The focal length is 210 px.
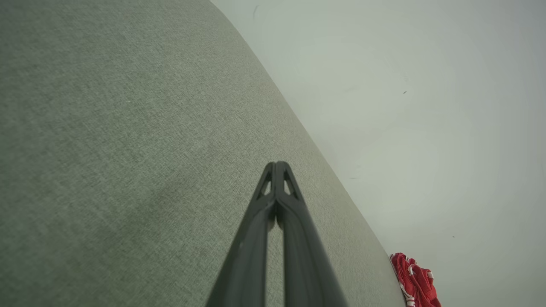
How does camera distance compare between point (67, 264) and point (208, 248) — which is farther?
point (208, 248)

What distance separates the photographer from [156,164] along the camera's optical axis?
5.83 inches

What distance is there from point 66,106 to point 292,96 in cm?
50.4

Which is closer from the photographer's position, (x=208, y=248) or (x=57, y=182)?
(x=57, y=182)

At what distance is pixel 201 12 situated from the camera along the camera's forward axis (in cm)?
31.7

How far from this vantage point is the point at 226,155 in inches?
7.89

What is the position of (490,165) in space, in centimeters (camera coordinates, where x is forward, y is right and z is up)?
(53.6, 59.9, -4.9)

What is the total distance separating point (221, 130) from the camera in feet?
0.692

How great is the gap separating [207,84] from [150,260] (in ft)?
0.574

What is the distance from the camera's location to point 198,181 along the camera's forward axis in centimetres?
16.6

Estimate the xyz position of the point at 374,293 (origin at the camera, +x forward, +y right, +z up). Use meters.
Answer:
(0.315, 0.162, -0.228)

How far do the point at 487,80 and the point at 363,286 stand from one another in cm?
54.3

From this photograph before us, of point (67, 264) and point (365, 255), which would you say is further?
point (365, 255)

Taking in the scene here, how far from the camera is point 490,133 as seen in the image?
19.82 inches

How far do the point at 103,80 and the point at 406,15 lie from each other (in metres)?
0.573

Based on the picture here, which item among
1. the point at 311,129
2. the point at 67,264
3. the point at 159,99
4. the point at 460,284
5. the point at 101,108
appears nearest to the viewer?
the point at 67,264

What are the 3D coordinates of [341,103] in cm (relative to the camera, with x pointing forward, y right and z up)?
(55.6, 19.1, 11.9)

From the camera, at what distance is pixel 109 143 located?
0.434ft

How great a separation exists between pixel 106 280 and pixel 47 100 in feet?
0.352

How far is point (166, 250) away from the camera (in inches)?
5.13

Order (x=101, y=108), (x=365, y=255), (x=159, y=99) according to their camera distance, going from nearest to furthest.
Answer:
(x=101, y=108)
(x=159, y=99)
(x=365, y=255)

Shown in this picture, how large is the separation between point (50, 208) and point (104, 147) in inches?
1.73

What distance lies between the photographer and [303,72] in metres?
0.545
